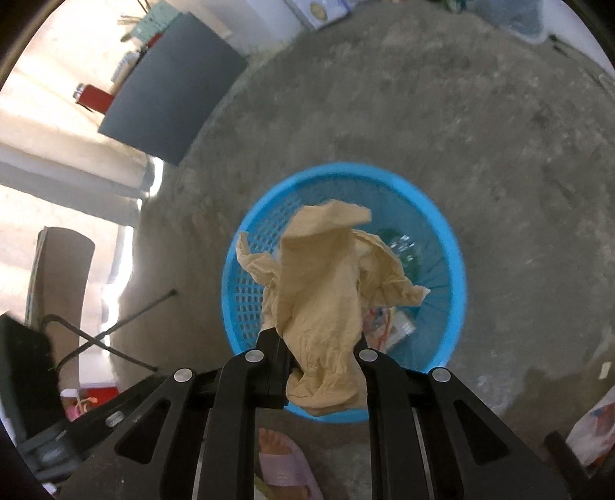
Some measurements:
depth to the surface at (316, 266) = 9.2 centimeters
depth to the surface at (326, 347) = 8.2 centimeters
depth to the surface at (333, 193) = 25.3 centimeters
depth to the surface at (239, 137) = 64.8 centimeters
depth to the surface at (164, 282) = 69.8 centimeters
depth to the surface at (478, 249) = 33.1 centimeters
